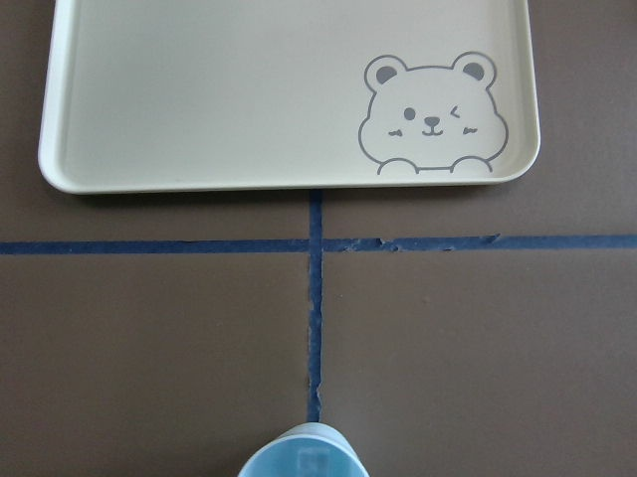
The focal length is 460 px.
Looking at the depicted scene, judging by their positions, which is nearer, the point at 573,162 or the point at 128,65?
the point at 573,162

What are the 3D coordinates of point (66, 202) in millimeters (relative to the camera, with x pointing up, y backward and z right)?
(27, -361, -199)

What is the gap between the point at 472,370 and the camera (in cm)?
32.3

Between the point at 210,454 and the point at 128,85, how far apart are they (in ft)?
0.958

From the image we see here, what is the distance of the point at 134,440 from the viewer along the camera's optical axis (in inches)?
12.81

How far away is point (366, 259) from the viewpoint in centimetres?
34.0

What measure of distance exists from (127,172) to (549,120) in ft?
1.080

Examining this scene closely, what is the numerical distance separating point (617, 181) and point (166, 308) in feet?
1.142

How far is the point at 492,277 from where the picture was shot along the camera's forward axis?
33.3 cm

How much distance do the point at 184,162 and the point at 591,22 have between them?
34.2 cm

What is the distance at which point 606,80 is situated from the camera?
35.6 cm

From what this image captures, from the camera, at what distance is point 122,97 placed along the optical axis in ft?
1.224

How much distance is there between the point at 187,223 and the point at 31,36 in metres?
0.220

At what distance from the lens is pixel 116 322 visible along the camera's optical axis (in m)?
0.342

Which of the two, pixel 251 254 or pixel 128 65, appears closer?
pixel 251 254

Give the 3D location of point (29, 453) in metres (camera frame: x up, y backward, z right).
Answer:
(-0.155, -0.327, -0.208)

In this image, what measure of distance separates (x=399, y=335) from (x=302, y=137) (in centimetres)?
16.7

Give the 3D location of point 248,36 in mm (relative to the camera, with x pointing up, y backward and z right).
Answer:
(165, -378, -59)

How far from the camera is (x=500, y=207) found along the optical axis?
342mm

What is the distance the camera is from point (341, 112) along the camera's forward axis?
14.23 inches
